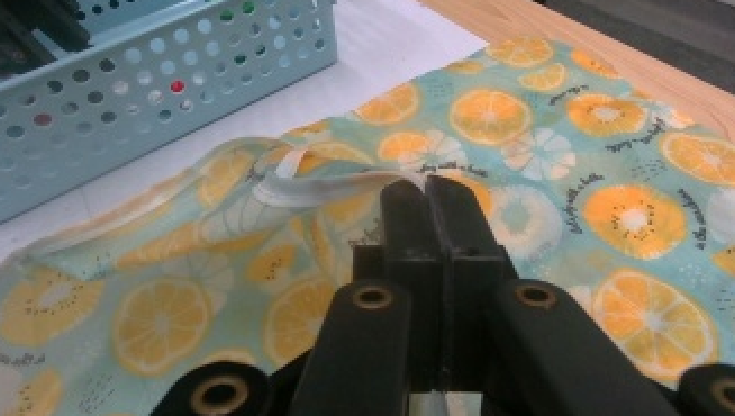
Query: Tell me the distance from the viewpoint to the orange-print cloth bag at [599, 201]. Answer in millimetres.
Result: About 255 millimetres from the camera.
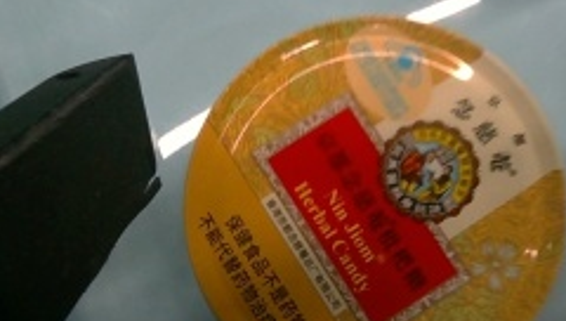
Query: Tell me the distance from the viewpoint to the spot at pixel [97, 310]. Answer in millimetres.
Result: About 123 millimetres from the camera.
